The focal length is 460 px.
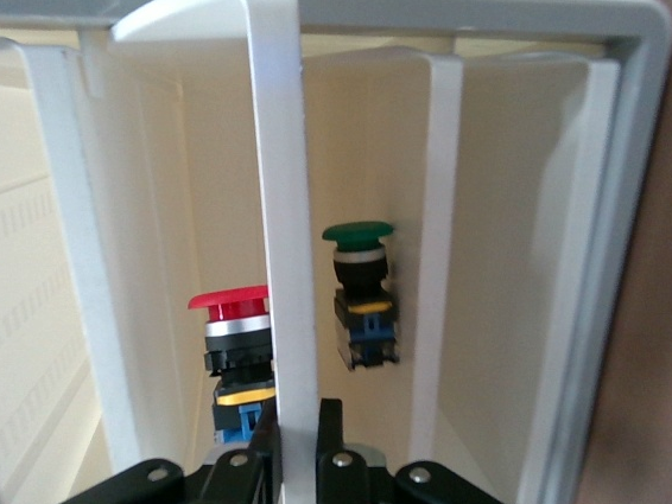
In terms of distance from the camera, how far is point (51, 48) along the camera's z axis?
0.141m

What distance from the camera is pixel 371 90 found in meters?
0.254

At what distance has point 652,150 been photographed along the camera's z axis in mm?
192

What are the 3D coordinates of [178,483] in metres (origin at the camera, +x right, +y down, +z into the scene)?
(-0.038, 0.055, 0.107)

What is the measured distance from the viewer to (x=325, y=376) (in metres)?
0.322

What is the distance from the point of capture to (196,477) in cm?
11.5

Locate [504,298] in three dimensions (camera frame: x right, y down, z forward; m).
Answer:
(0.095, 0.026, 0.259)

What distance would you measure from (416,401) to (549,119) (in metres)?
0.143

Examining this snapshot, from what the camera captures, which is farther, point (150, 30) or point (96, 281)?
point (96, 281)

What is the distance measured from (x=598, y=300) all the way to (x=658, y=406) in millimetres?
49

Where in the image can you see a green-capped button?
[362, 292]

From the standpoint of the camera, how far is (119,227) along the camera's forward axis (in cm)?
18.0

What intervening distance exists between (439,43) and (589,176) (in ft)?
0.282

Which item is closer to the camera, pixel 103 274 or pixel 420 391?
pixel 103 274

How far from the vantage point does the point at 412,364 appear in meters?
0.210

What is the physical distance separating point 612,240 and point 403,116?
4.14 inches

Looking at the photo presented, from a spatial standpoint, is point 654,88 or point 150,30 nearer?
point 150,30

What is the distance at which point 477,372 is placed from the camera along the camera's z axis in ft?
0.954
